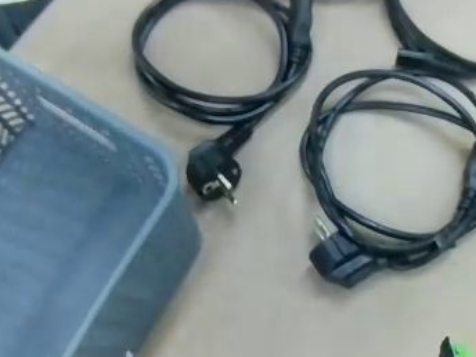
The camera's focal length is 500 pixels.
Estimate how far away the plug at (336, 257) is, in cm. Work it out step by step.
Actual size ~ 3.1 cm
Opposite edges: (323, 276), (350, 239)
Size in pixels = sqrt((350 - 323)**2 + (276 - 239)**2) = 46 px
Distance = focal length * actual size / size in pixels = 500 * 3.1 / 46 = 33.7 cm
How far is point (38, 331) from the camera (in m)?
0.353
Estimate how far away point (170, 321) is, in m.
0.360
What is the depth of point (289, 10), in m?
0.390
